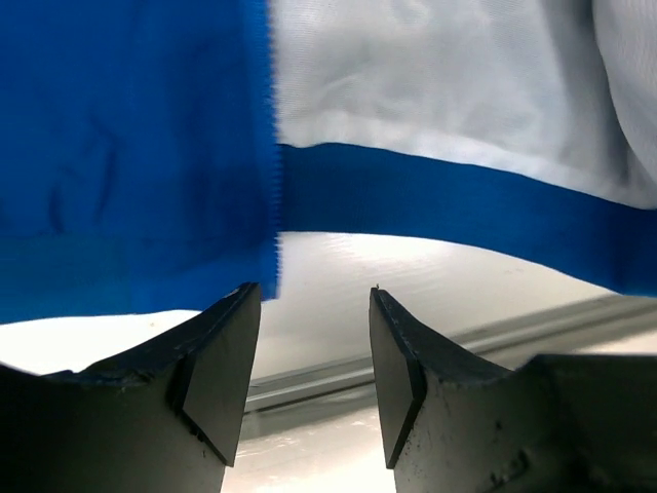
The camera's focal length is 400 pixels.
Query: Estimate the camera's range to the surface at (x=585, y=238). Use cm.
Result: About 22.5 centimetres.
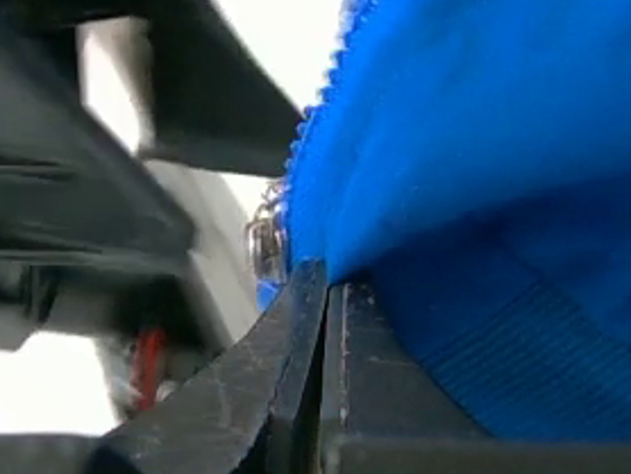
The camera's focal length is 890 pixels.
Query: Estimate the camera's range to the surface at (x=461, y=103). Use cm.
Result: About 13.2 centimetres.
